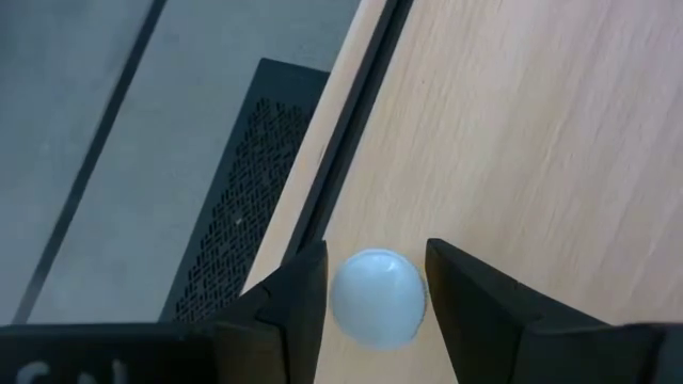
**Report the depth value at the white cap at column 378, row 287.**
9.0 cm

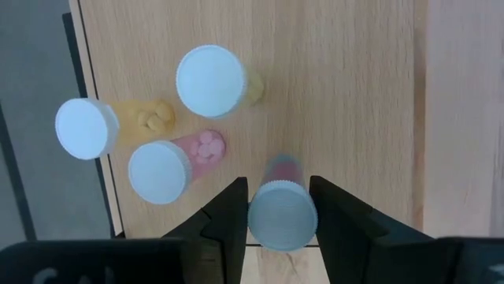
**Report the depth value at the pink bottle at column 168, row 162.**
10.2 cm

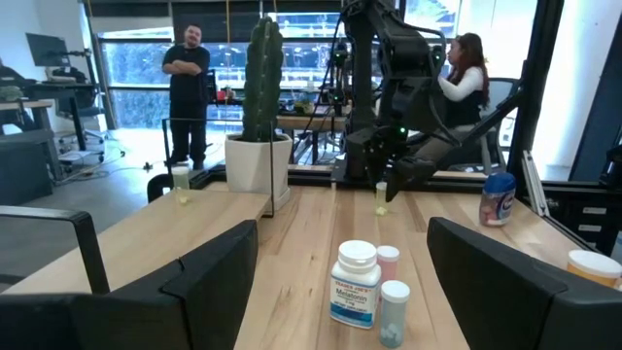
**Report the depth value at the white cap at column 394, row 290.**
29.7 cm

